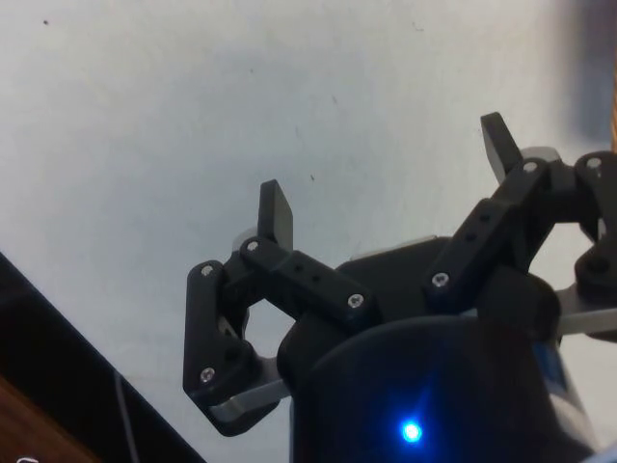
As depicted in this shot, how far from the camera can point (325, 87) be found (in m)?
0.40

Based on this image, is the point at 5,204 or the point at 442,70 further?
the point at 5,204

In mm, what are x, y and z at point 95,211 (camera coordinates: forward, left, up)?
(489, 178, 25)

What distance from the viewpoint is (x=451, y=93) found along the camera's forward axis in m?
0.40

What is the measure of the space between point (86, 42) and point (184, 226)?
0.17m

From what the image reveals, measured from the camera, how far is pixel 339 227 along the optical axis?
1.597 feet

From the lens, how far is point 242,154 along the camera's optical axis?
440 mm

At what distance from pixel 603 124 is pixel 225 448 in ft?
1.96

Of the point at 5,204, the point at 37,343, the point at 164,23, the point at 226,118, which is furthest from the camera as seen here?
the point at 37,343

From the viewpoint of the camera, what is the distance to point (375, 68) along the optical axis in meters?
0.39

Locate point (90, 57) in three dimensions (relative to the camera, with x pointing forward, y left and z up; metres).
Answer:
(0.391, 0.146, 0.122)

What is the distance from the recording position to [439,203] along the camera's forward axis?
463mm

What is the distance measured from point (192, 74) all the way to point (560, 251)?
32.7cm

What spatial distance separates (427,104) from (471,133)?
41 millimetres

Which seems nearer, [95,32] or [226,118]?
[95,32]

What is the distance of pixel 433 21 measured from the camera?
362 mm

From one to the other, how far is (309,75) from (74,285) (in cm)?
31.6

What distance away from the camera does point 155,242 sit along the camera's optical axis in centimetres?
51.1

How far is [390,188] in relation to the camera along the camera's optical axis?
455 mm

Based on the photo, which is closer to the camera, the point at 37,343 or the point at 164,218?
the point at 164,218

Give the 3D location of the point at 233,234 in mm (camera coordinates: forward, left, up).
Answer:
(500, 65, 6)

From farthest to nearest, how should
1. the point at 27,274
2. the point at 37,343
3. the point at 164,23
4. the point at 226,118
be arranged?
the point at 37,343 > the point at 27,274 > the point at 226,118 > the point at 164,23

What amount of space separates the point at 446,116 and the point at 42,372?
0.60 meters
